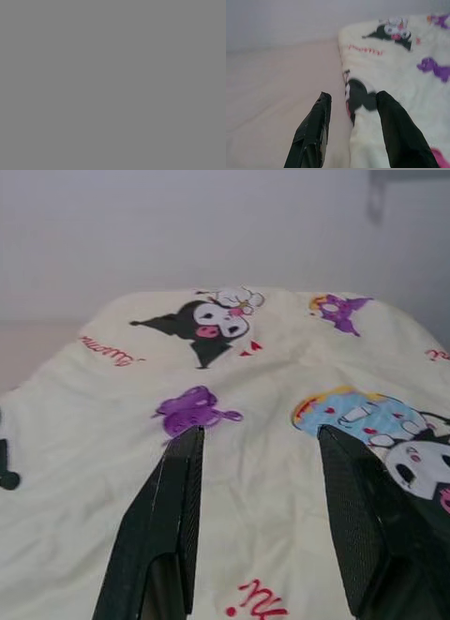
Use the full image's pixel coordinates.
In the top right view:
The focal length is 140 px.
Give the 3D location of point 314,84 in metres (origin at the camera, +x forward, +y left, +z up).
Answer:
(0.513, 0.090, 0.001)

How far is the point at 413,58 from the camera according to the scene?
478 millimetres

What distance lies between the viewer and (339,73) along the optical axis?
0.543 metres

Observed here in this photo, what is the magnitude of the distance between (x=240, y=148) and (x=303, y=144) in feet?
1.287

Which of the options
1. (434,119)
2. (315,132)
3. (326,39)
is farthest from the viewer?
(326,39)

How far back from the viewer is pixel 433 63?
0.435m

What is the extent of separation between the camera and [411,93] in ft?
1.143

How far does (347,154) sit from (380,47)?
0.406 m

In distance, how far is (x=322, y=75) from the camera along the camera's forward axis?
0.545 metres

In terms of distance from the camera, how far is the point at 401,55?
500 millimetres

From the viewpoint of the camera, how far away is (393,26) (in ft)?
2.147

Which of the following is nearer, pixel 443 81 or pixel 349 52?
pixel 443 81

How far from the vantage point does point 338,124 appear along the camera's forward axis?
14.70 inches

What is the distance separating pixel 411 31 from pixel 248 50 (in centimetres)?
87.7

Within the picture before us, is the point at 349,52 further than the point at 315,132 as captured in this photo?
Yes

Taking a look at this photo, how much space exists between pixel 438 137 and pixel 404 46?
0.386 metres

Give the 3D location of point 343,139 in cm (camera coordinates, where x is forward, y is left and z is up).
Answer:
(33.9, -1.0, -13.1)
